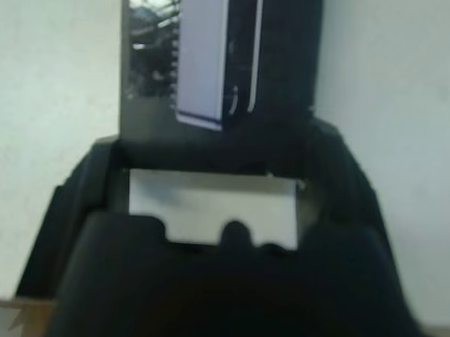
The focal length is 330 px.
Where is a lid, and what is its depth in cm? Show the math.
Position in the image: (219, 6)
Opposite edges: (123, 27), (318, 35)
Span in the image = sqrt((318 - 123)**2 + (35 - 27)**2) = 195 px
Physical span ~ 5.8 cm
Distance from the camera = focal length * physical span / span in the image = 330 * 5.8 / 195 = 9.8 cm
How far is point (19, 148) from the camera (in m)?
0.119
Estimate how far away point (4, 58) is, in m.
0.122
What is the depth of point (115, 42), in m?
0.121
